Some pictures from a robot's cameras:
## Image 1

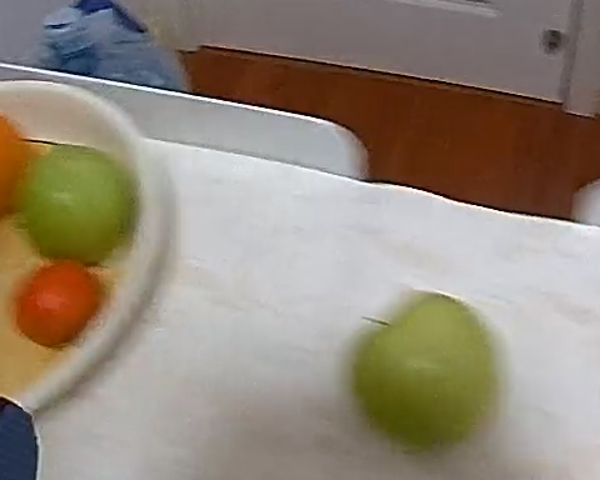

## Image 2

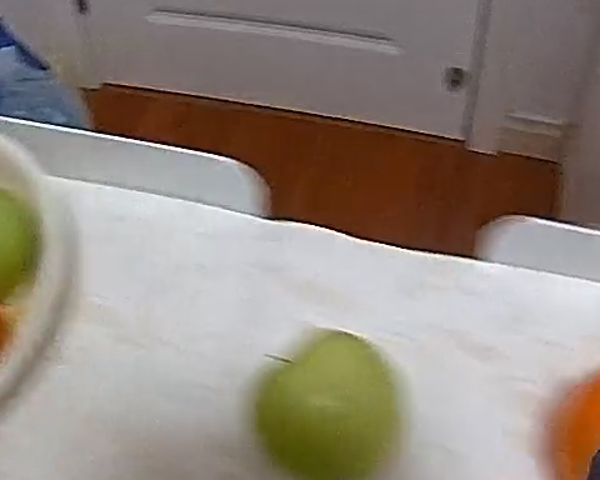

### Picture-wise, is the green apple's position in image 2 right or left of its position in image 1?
left

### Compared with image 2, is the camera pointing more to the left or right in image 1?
left

